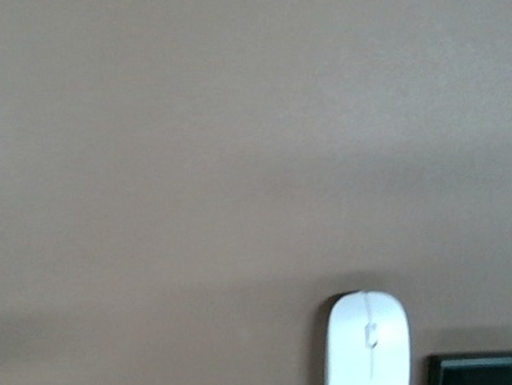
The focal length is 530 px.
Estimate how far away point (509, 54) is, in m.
0.357
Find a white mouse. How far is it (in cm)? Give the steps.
Pixel: (368, 329)
Edges: (326, 367), (409, 367)
Apparent size = 409 - 326 = 83 px
True size ≈ 5.9 cm
Distance from the camera = focal length · true size / apparent size = 530 · 5.9 / 83 = 37.7 cm
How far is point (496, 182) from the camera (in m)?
0.372
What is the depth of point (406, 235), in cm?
37.4
